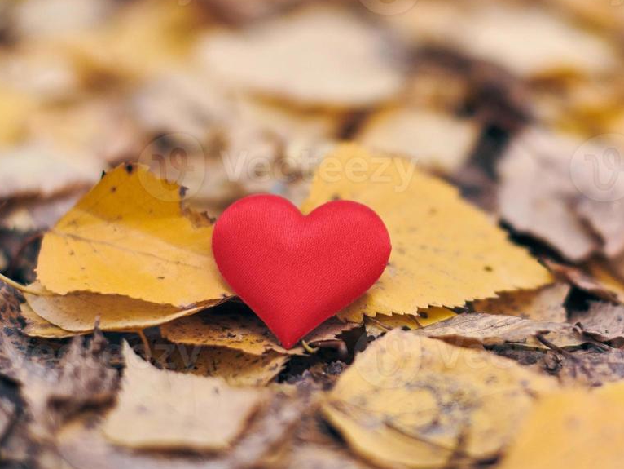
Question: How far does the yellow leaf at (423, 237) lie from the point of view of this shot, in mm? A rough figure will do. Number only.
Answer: 219

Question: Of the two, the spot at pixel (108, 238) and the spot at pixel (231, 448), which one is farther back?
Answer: spot at pixel (108, 238)

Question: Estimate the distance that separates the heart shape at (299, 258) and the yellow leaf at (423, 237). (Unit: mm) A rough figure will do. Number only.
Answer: 31

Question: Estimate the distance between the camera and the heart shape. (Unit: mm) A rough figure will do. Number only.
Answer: 197

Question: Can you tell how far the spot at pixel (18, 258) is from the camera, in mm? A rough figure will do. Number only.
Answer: 221

